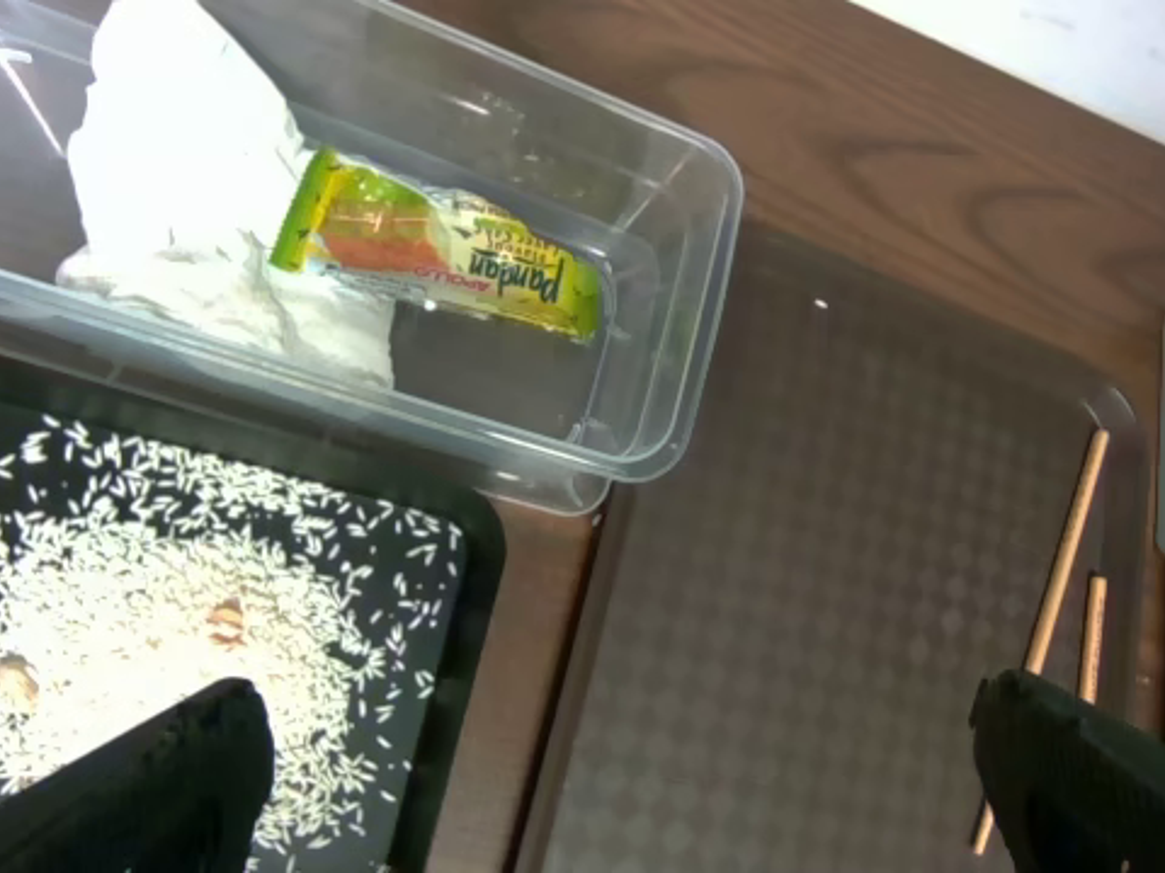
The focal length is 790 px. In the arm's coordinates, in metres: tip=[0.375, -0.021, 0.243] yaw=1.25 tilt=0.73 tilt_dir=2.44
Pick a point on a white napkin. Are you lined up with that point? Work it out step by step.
White napkin: at (188, 156)
Going straight down, the gripper lands at: (422, 640)
Gap right in the picture ≈ -0.102 m
Gap up in the picture ≈ 0.181 m
Picture right, in the arm's axes = (cos(yaw), sin(yaw)) = (cos(1.25), sin(1.25)) = (0.315, 0.949)
Picture up, in the arm's axes = (-sin(yaw), cos(yaw)) = (-0.949, 0.315)
Move = gap right · picture right + gap up · picture up = -0.102 · (0.315, 0.949) + 0.181 · (-0.949, 0.315) = (-0.204, -0.040) m
Goal = tip + move = (0.375, -0.021) + (-0.204, -0.040) = (0.171, -0.061) m
Length of the move = √((-0.204)² + (-0.040)²) = 0.208 m
Lined up (within 0.02 m)? 0.208 ≥ 0.02, so no
